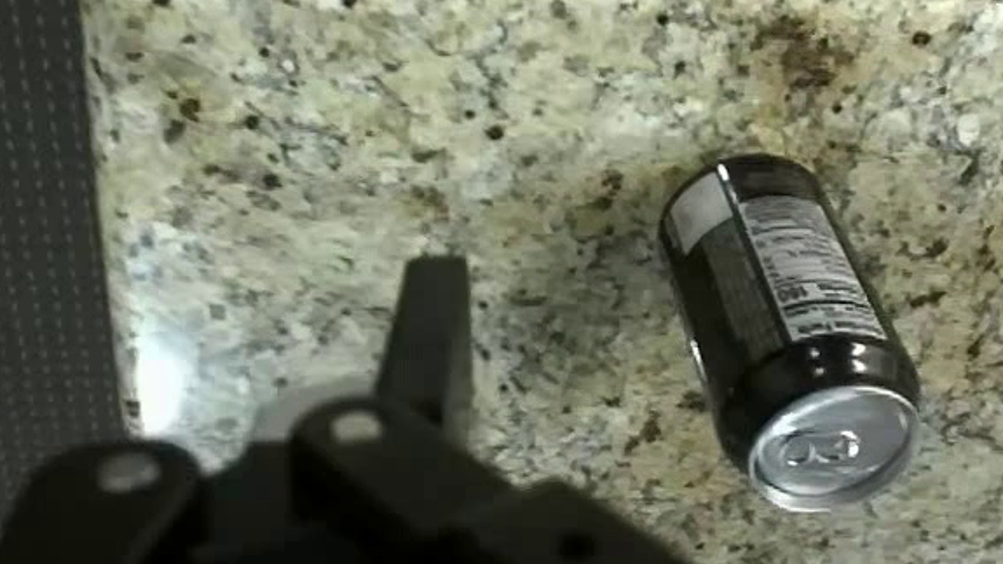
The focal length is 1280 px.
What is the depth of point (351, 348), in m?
0.494
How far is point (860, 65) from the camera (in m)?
0.459
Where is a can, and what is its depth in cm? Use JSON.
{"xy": [806, 367], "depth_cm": 38.3}
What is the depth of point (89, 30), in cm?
40.2
